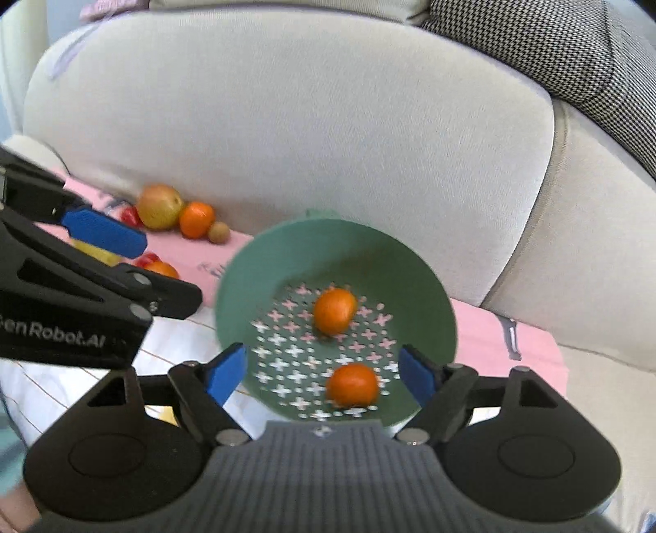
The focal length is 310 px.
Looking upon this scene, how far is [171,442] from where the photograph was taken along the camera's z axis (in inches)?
2.03

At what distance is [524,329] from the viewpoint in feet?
1.11

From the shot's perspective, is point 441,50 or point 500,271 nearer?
point 441,50

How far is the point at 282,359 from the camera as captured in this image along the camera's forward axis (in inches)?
10.15

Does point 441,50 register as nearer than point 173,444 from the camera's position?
No

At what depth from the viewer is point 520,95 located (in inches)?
8.20

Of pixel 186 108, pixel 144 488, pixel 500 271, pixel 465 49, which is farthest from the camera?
pixel 500 271

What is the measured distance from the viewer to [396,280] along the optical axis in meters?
0.26

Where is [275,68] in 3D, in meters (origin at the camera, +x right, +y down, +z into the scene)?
(-0.052, -0.197, 0.233)

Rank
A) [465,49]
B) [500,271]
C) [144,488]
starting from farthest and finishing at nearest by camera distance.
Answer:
1. [500,271]
2. [465,49]
3. [144,488]

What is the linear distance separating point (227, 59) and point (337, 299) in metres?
0.26

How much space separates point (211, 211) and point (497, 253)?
0.32 metres

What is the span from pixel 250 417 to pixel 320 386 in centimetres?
6.4

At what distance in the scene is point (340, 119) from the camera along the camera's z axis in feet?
0.82

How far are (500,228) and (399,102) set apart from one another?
0.515ft

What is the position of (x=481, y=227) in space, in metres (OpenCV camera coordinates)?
(0.149, -0.053, 0.278)

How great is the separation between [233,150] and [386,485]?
1.014 feet

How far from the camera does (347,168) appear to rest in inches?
10.75

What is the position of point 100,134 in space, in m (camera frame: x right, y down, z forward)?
(-0.309, -0.195, 0.286)

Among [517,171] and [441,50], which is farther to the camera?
[517,171]

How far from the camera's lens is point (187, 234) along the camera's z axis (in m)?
0.32

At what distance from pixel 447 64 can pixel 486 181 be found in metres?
0.12

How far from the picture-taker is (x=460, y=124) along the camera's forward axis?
0.23m
